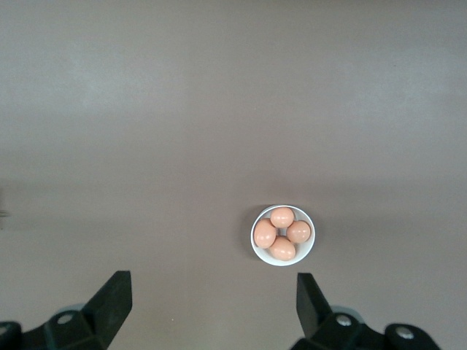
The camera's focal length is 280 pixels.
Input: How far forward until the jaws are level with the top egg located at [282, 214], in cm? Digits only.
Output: 33.6
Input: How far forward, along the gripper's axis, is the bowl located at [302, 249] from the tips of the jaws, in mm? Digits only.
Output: 364
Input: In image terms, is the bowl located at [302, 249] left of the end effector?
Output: no
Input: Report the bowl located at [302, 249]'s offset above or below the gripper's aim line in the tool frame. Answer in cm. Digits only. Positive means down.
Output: 12.5
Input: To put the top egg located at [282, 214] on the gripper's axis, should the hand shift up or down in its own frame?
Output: down
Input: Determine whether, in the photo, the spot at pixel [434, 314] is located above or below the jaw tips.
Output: below
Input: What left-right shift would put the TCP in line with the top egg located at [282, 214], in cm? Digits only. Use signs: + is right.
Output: 9.9
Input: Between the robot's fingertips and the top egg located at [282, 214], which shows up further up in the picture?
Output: the top egg located at [282, 214]
